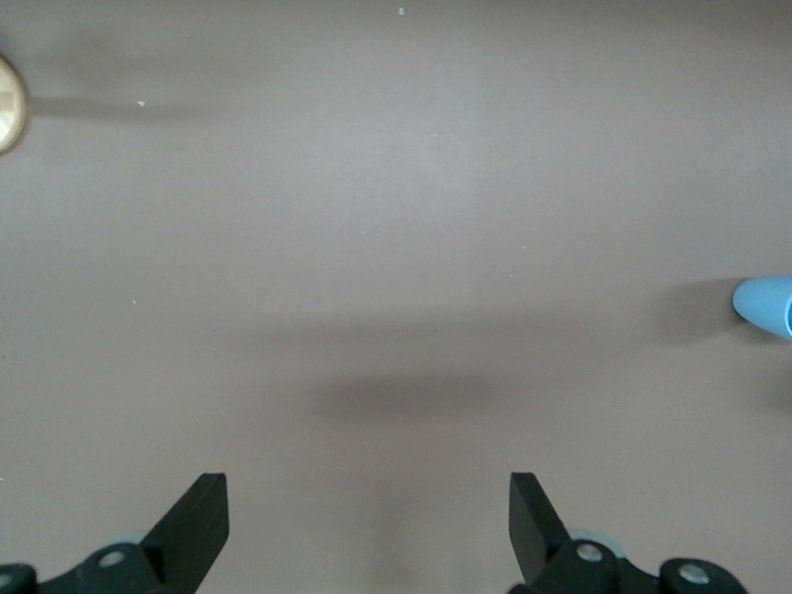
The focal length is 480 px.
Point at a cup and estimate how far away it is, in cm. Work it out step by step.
Pixel: (767, 307)
Edge pixels: (761, 276), (761, 329)
Apparent size = 329 - 276 = 53 px
Actual size ~ 6.4 cm
Distance = focal length * actual size / apparent size = 480 * 6.4 / 53 = 58.0 cm
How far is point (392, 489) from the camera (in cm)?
64.8
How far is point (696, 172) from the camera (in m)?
0.588
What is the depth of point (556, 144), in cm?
58.1
